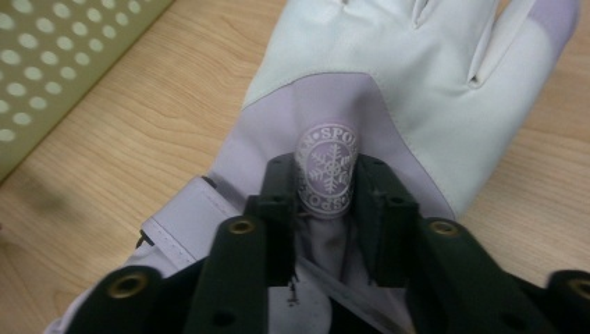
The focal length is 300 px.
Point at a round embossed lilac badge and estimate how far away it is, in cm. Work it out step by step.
Position in the image: (326, 153)
Edge pixels: (326, 124), (326, 217)
Span in pixels = 217 − 124 = 93 px
Real span ≈ 2.9 cm
Depth = focal length × real span ÷ span in pixels = 300 × 2.9 ÷ 93 = 9.4 cm
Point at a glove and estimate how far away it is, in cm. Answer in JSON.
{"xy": [412, 77], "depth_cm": 10.0}
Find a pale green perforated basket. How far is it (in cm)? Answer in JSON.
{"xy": [66, 38], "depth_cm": 21.2}
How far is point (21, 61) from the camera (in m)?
0.197
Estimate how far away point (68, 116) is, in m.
0.236
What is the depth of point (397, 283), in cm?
7.5
